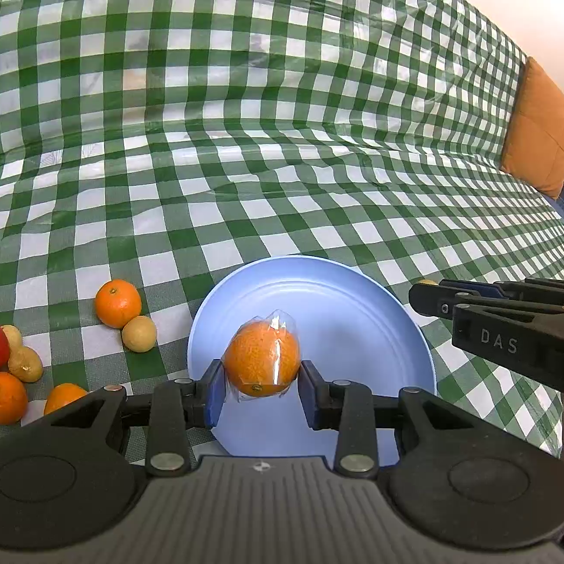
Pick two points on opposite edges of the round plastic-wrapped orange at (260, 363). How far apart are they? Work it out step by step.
True span ≈ 3.4 cm
Edges: (245, 394), (278, 328)
Apparent span = √((278 − 245)² + (394 − 328)²) = 74 px
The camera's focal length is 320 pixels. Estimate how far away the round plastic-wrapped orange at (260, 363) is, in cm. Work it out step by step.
Distance = focal length × true span / apparent span = 320 × 3.4 / 74 = 14.7 cm
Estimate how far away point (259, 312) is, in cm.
27.2
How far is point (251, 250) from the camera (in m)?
0.316
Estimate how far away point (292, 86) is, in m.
0.457
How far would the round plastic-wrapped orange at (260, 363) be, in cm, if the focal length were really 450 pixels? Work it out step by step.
Distance = focal length × true span / apparent span = 450 × 3.4 / 74 = 20.7 cm
